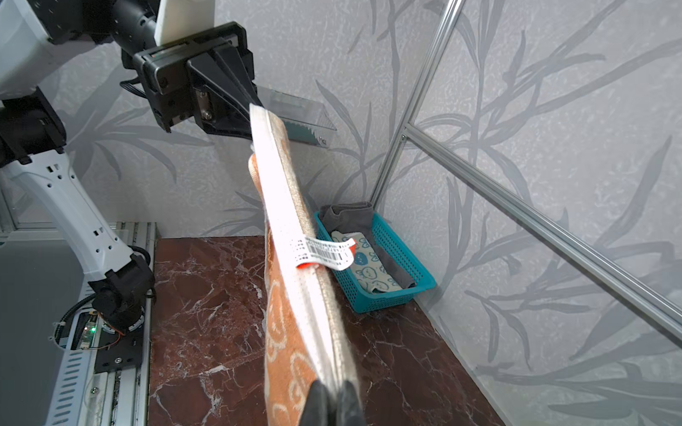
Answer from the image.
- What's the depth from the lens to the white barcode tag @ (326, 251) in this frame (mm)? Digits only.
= 120
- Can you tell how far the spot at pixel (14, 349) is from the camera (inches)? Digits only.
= 18
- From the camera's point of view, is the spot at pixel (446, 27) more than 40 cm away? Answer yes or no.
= yes
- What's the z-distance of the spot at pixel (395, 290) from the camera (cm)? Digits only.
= 79
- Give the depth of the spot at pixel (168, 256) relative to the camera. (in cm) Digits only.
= 72
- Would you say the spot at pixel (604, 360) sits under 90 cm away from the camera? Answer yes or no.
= yes
